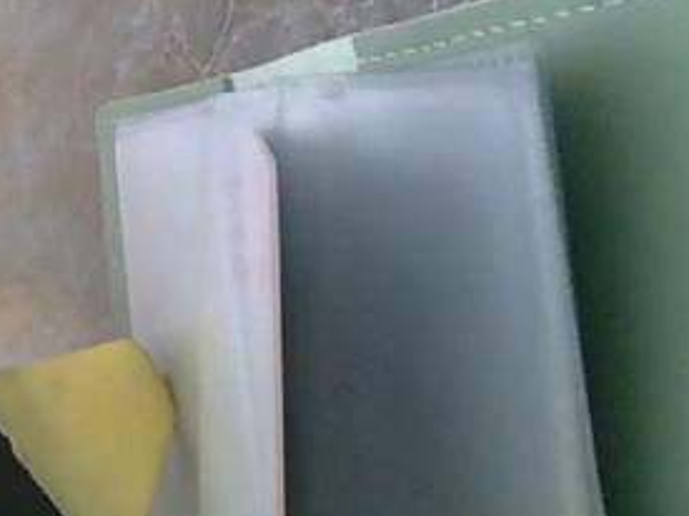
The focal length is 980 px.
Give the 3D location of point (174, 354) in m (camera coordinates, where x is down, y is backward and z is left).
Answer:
(0.016, -0.161, 0.028)

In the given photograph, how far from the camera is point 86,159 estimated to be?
0.252 metres

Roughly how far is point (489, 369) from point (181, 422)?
0.088 m

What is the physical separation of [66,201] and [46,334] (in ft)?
0.208

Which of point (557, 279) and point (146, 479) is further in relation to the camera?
point (146, 479)

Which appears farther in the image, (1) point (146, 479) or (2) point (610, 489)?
(1) point (146, 479)

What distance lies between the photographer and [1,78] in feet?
1.209

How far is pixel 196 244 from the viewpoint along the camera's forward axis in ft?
0.470

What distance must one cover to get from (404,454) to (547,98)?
0.037m

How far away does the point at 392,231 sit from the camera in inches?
3.67

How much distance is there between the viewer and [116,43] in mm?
214

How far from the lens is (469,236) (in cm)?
8.4

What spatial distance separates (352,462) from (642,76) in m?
0.050

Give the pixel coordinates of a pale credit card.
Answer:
[266, 286]

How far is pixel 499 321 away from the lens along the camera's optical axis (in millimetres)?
82

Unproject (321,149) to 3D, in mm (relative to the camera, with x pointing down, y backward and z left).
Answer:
(-11, -102, 2)

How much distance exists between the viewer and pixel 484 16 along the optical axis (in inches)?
3.59
